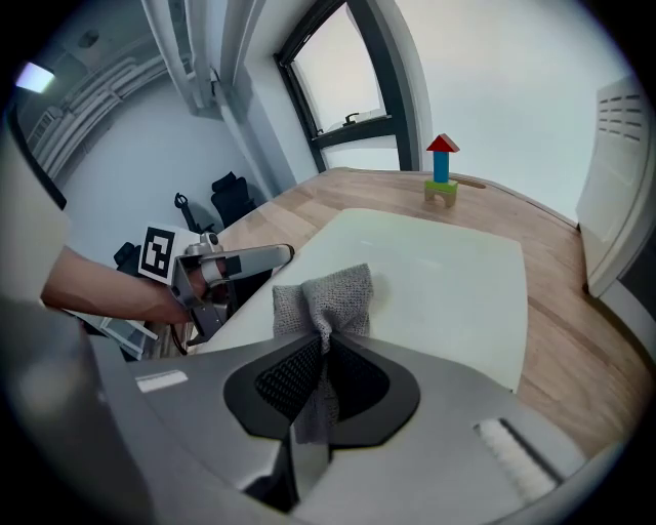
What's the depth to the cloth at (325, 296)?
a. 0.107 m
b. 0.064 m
a
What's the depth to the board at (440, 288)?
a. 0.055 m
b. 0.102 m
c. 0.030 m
b
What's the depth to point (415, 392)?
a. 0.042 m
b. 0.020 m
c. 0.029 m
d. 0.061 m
a
